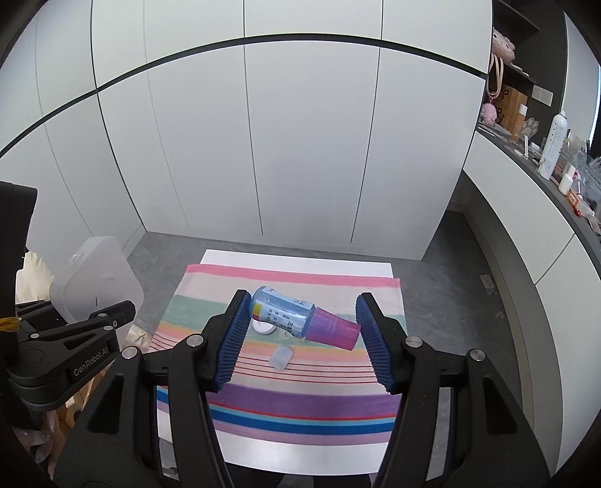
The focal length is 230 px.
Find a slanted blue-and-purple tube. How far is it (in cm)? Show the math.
Pixel: (301, 319)
Edges: (297, 338), (310, 302)
Span in the image = √((310 − 297)² + (338 − 302)²) = 38 px
True span ≈ 1.9 cm
Distance = focal length × true span / span in the image = 230 × 1.9 / 38 = 11.5 cm
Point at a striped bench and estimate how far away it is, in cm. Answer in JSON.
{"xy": [301, 398], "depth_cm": 37.9}
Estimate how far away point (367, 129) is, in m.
0.780
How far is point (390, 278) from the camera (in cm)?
59.3
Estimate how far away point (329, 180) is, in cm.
96.6
